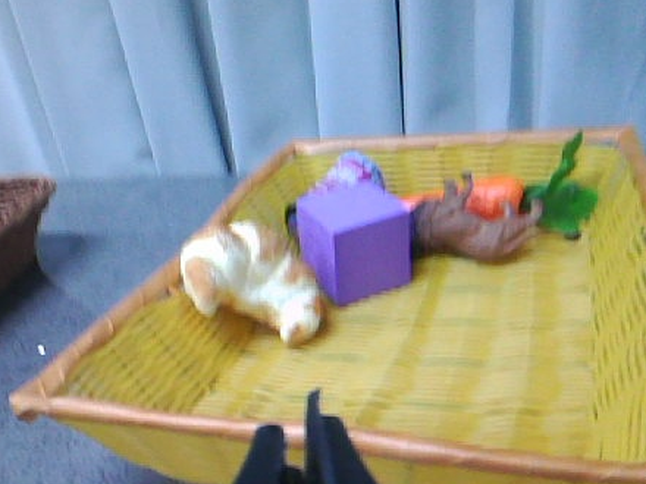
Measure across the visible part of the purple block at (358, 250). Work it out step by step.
Physical span ≈ 7.8 cm
Edge pixels: (346, 188), (368, 295)
Span in pixels = √((368 - 346)² + (295 - 188)²) = 109 px
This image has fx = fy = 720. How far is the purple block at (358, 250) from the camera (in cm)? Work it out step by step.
Depth = focal length × physical span / span in pixels = 720 × 7.8 / 109 = 51.5 cm
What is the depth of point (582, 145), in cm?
55.6
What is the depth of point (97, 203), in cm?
77.2
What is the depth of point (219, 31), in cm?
71.1
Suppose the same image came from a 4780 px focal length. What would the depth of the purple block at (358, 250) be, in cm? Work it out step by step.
Depth = focal length × physical span / span in pixels = 4780 × 7.8 / 109 = 342.1 cm
